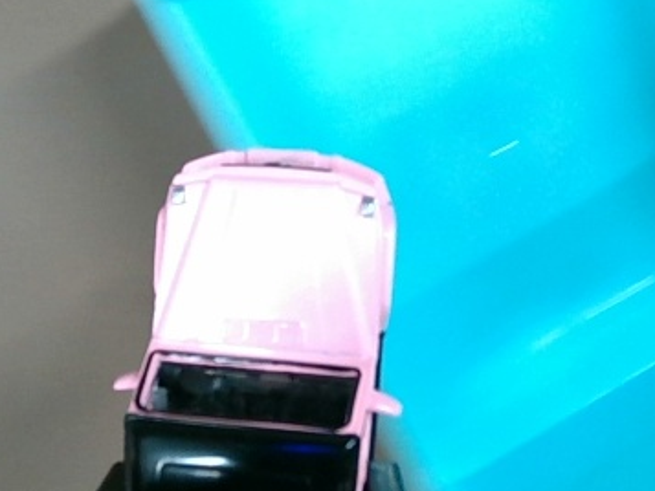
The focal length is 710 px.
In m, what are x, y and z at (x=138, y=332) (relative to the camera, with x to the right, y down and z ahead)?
(-0.093, 0.043, 0.347)

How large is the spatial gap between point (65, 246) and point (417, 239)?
0.570ft

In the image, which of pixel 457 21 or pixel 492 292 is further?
pixel 492 292

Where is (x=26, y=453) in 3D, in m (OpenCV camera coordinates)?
(-0.150, 0.104, 0.348)

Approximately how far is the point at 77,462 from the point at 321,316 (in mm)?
261

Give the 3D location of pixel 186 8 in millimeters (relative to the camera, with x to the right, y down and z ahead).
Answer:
(-65, -109, 322)

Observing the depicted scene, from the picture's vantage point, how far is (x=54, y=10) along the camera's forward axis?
1.023 feet

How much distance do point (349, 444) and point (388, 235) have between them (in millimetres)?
44

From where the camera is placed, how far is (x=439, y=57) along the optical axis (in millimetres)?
350

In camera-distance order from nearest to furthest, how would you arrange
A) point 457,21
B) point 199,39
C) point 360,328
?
1. point 360,328
2. point 199,39
3. point 457,21

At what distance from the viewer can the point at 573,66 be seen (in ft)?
1.196

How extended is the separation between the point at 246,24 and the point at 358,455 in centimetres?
24.3

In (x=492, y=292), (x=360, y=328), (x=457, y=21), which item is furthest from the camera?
(x=492, y=292)

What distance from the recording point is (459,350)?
38.4 centimetres

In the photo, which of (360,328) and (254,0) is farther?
(254,0)

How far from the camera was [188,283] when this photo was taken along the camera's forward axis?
14.7 cm

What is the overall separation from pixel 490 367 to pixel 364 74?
6.76 inches

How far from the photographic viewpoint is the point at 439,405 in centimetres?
38.9

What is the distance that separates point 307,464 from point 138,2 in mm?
251

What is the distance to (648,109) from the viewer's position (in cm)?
37.7

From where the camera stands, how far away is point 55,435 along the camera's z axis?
34.9 cm

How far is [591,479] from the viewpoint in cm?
36.4

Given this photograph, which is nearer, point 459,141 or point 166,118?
point 166,118
